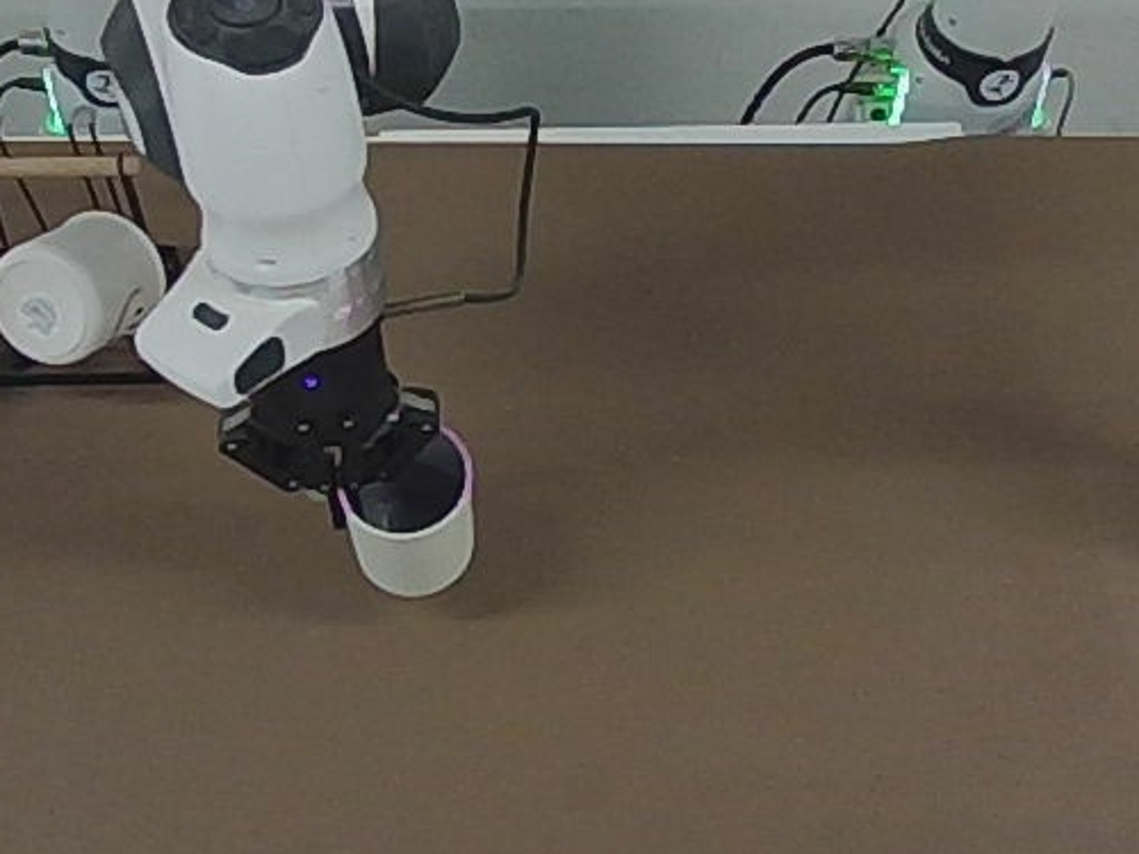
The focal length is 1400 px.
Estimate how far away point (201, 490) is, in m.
1.031
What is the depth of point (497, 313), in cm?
113.6
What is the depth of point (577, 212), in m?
1.204
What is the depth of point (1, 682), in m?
0.936
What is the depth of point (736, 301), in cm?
114.4
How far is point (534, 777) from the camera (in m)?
0.906
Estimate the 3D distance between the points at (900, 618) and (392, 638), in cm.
35.4
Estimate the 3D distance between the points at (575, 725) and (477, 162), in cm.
53.6
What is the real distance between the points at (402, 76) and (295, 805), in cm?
46.5
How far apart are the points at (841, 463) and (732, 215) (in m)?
0.265
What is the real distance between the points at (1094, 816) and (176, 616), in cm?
62.4
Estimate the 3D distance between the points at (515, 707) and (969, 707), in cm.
30.5
